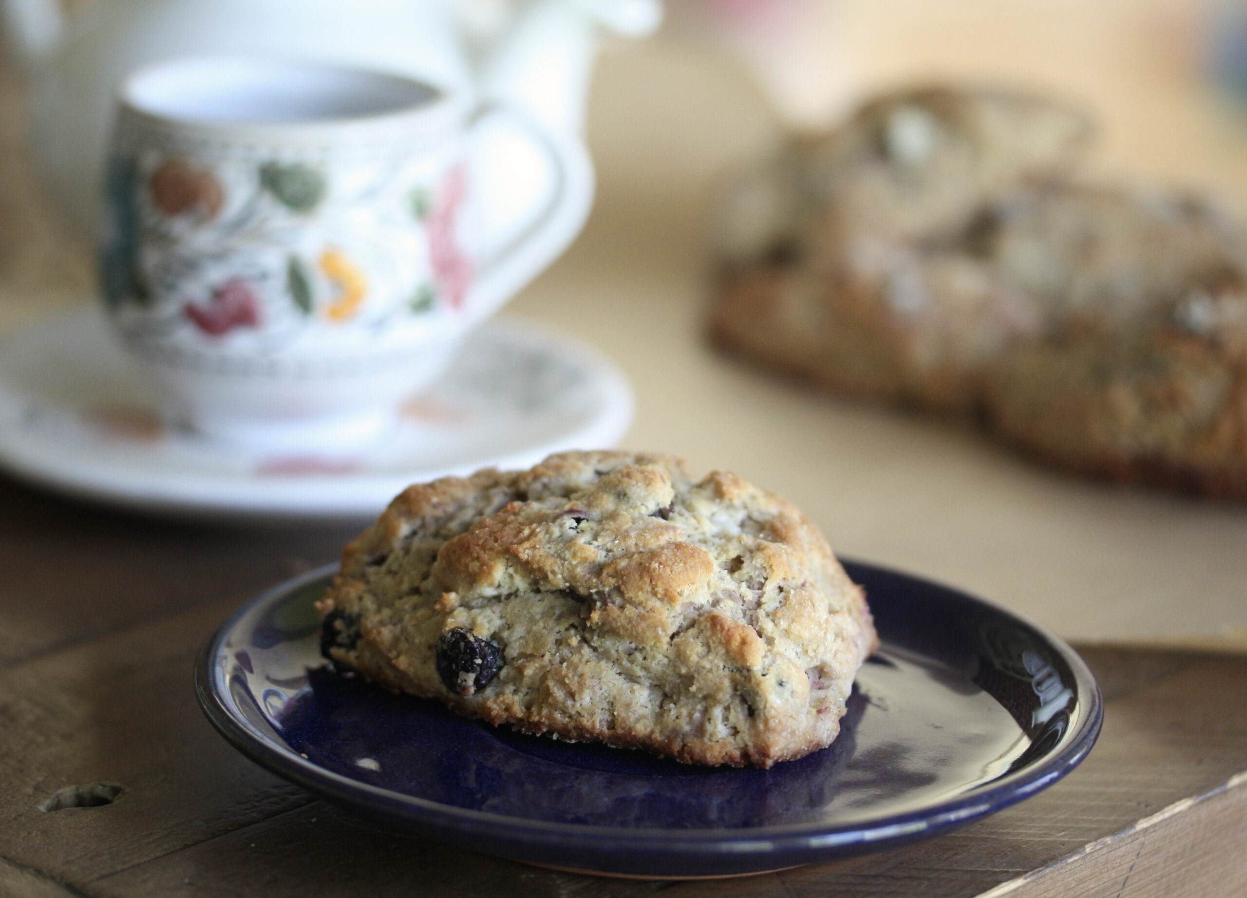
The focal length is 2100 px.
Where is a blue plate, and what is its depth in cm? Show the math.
Pixel: (657, 813)
Edge pixels: (234, 745), (1094, 738)
Apparent span = sqrt((1094 - 234)^2 + (745 - 738)^2) = 860 px
True span ≈ 14.2 cm
Depth = focal length * true span / apparent span = 2100 * 14.2 / 860 = 34.7 cm
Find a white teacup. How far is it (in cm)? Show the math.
Pixel: (318, 237)
Edge pixels: (105, 274), (591, 192)
Apparent span = sqrt((591 - 105)^2 + (274 - 192)^2) = 493 px
True span ≈ 12.2 cm
Depth = focal length * true span / apparent span = 2100 * 12.2 / 493 = 52.0 cm
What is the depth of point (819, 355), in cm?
65.3
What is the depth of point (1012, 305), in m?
0.634
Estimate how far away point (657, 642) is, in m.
0.346
